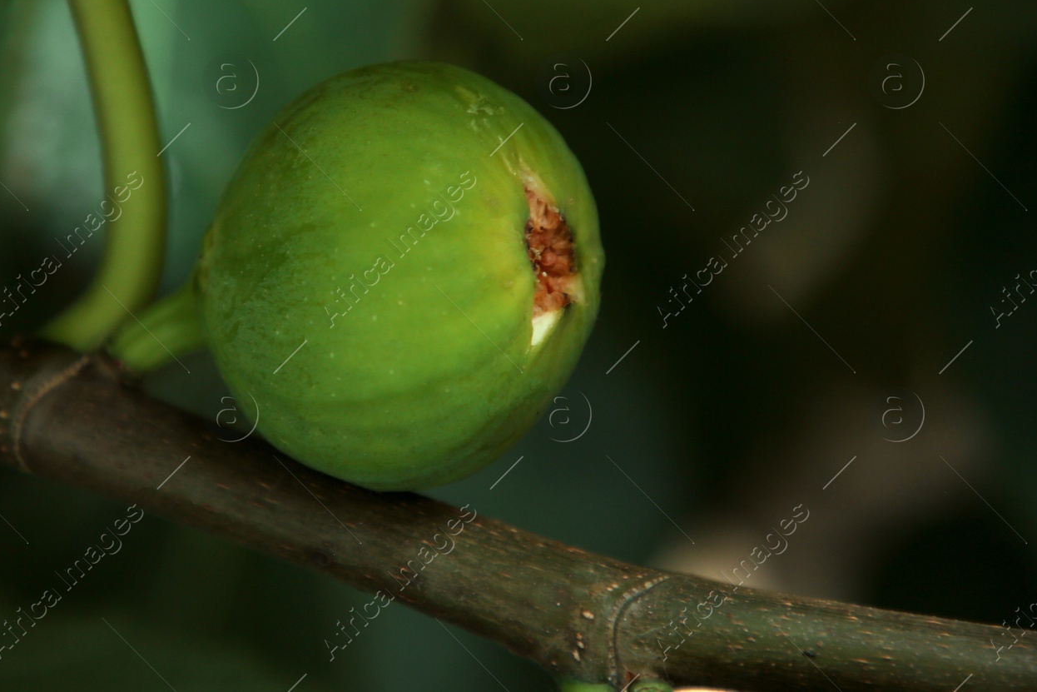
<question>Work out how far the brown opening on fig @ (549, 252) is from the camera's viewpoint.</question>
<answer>That's 13.8 cm.</answer>
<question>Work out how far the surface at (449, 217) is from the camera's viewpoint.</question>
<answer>That's 12.8 cm.</answer>
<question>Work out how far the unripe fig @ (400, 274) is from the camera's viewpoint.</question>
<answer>That's 12.6 cm.</answer>
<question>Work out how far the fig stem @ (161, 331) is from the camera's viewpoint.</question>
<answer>That's 15.0 cm.</answer>
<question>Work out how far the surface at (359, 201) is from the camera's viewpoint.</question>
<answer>That's 12.7 cm.</answer>
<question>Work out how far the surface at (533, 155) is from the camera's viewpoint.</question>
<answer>That's 13.7 cm.</answer>
